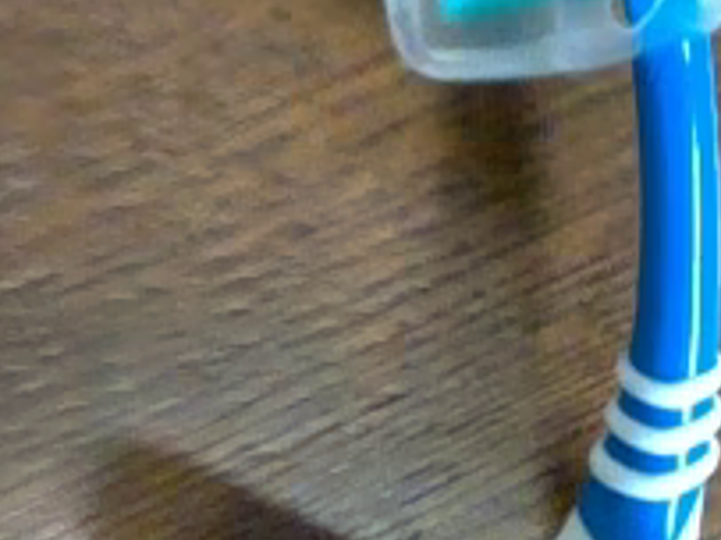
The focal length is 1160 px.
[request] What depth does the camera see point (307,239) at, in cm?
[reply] Around 10.1 centimetres.
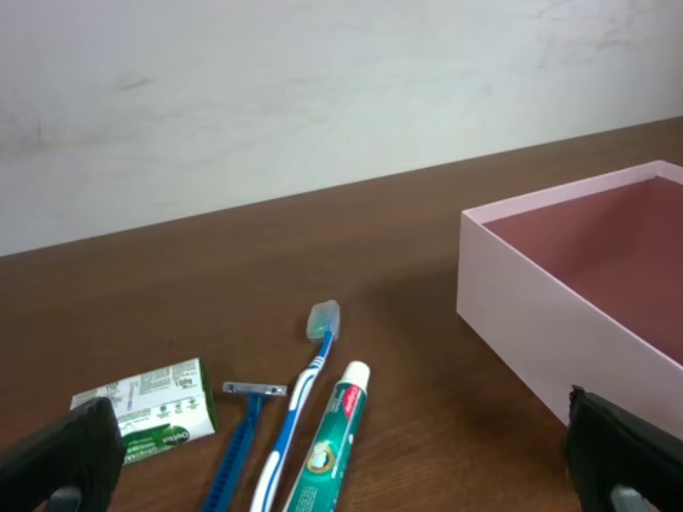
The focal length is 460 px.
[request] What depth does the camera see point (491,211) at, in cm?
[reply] Around 34.0 centimetres.
